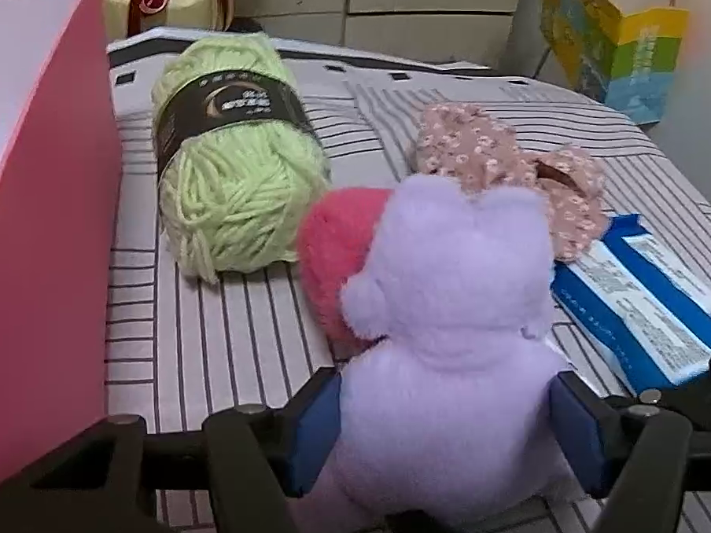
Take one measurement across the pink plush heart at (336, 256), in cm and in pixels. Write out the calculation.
Real size ≈ 5.1 cm
Opposite edges: (323, 329), (349, 187)
Size in pixels = √((349 − 323)² + (329 − 187)²) = 144 px
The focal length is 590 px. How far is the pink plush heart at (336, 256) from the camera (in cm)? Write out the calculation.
Depth = focal length × real size ÷ size in pixels = 590 × 5.1 ÷ 144 = 20.9 cm
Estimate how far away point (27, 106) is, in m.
0.121
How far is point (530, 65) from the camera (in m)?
1.094
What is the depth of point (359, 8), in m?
0.969
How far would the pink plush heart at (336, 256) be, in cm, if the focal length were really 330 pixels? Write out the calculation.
Depth = focal length × real size ÷ size in pixels = 330 × 5.1 ÷ 144 = 11.7 cm
